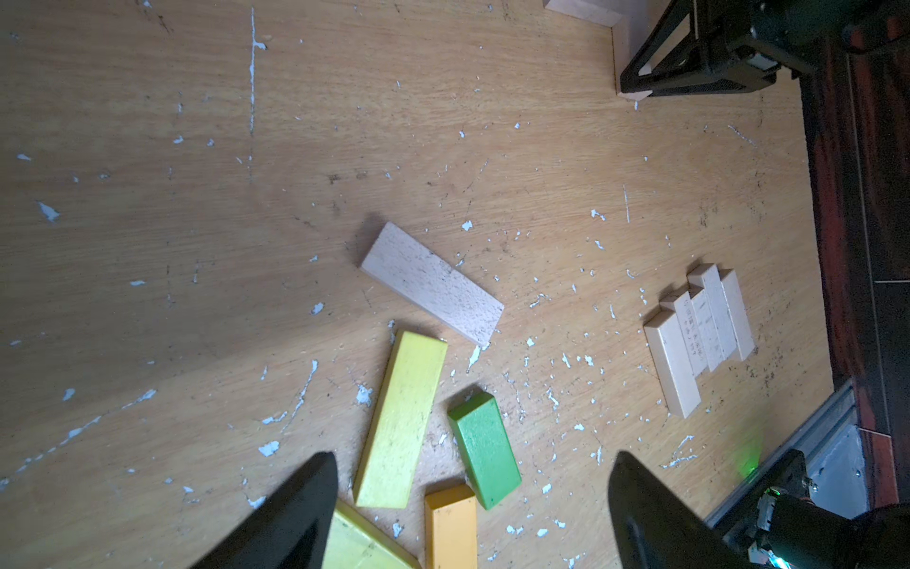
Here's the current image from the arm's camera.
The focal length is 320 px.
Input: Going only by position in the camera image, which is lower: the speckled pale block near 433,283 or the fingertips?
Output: the fingertips
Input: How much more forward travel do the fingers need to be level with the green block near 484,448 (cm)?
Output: approximately 7.4 cm
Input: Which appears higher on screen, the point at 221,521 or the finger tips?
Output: the finger tips
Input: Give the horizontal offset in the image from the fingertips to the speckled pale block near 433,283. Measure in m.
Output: left: 0.018 m
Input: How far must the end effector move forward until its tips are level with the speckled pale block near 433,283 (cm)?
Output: approximately 10.8 cm
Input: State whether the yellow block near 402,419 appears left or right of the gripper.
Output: left
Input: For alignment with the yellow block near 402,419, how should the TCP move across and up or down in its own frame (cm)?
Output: left: 3.5 cm / down: 5.5 cm
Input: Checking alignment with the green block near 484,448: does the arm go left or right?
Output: right
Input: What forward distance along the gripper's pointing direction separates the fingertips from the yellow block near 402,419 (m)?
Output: approximately 0.066 m
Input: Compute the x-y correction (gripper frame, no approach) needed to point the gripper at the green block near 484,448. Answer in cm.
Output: right: 1.3 cm / down: 8.7 cm
